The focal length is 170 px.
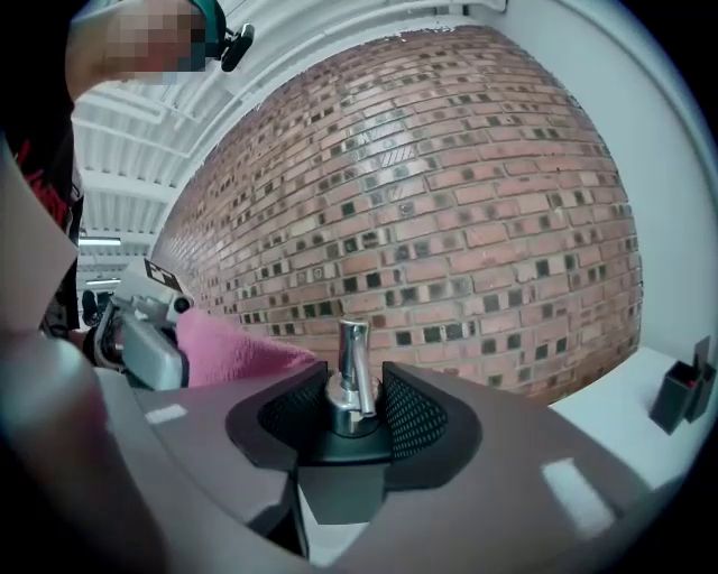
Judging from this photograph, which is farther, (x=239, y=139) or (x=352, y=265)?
(x=239, y=139)

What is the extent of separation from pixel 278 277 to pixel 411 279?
498 millimetres

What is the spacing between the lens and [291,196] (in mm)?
614

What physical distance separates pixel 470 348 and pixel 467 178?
1.592 ft

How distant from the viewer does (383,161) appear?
481mm

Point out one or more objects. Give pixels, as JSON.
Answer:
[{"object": "soap dispenser", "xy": [350, 380]}, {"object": "chrome pump", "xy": [352, 342]}]

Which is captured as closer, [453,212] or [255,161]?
[453,212]

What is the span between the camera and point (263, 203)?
0.675 metres

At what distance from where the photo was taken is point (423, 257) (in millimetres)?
455

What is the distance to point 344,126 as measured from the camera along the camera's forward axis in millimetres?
521

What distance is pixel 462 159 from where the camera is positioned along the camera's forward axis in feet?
1.294

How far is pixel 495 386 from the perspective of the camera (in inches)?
15.04

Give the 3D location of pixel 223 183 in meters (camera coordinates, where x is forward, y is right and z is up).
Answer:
(0.821, -0.837, 0.613)

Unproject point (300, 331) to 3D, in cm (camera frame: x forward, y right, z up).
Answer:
(61.8, -21.7, -19.3)

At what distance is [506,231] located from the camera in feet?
1.207

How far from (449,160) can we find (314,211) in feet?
1.541

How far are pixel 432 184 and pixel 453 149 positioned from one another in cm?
14.4

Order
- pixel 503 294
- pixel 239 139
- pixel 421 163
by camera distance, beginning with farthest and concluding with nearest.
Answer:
pixel 239 139 → pixel 421 163 → pixel 503 294
